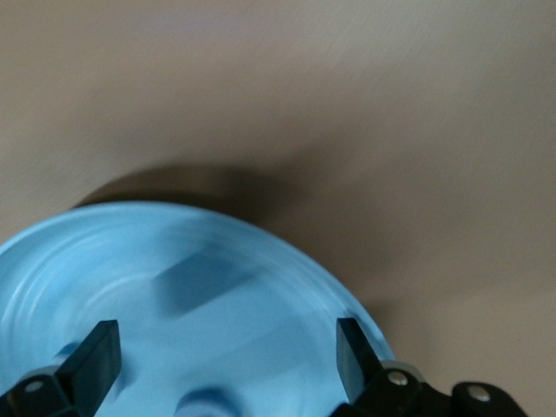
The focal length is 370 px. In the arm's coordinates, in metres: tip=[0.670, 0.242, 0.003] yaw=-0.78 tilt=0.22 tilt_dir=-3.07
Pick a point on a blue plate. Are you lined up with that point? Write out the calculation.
Blue plate: at (223, 308)
Going straight down, the gripper lands at: (229, 324)
Error right in the picture ≈ -0.002 m
Error up in the picture ≈ 0.008 m
Picture right, in the arm's axes = (cos(yaw), sin(yaw)) = (cos(-0.78), sin(-0.78)) = (0.711, -0.703)
Picture up, in the arm's axes = (-sin(yaw), cos(yaw)) = (0.703, 0.711)
Move = error right × picture right + error up × picture up = -0.002 × (0.711, -0.703) + 0.008 × (0.703, 0.711) = (0.004, 0.007) m
New position = tip + move = (0.670, 0.242) + (0.004, 0.007) = (0.674, 0.249) m
Length of the move = √(0.004² + 0.007²) = 0.008 m
Lined up (within 0.02 m)? 0.008 < 0.02, so yes
